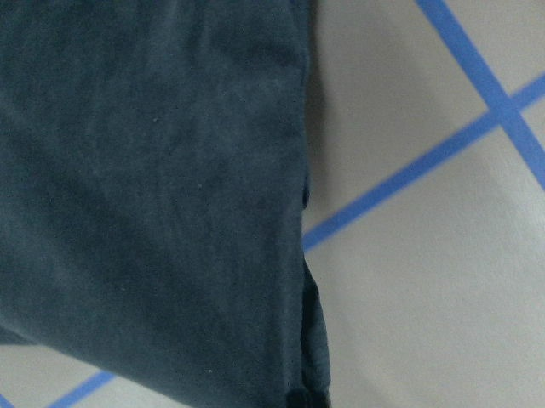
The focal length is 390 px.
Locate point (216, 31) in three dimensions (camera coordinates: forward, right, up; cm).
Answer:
(19.1, -2.8, 8.3)

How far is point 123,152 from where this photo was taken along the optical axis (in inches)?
8.05

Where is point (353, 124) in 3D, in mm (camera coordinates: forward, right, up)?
(202, 41, 40)

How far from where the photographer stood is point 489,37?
18.3cm

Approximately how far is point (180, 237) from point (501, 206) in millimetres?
167

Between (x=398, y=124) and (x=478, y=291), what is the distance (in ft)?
0.34

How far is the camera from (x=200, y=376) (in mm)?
189

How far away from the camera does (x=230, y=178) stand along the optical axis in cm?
19.6

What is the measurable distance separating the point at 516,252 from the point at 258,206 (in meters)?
0.14

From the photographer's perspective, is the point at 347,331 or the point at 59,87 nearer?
the point at 59,87

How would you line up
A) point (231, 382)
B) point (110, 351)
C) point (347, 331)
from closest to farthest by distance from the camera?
point (231, 382) < point (110, 351) < point (347, 331)

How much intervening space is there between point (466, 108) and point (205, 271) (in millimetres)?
152

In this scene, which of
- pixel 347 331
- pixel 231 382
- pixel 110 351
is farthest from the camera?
pixel 347 331

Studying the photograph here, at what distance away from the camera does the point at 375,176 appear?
0.21 m

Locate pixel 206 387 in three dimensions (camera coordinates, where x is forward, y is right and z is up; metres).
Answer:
(0.188, -0.032, -0.088)

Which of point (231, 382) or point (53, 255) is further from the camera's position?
point (53, 255)

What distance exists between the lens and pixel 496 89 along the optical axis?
0.19 meters

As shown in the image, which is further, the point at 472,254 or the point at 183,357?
the point at 472,254

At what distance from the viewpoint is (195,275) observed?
198mm

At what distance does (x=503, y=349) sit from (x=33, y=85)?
0.30 m

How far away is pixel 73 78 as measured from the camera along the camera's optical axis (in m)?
0.20

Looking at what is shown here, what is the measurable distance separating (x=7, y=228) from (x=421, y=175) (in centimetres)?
22.2

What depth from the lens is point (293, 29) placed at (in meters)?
0.19
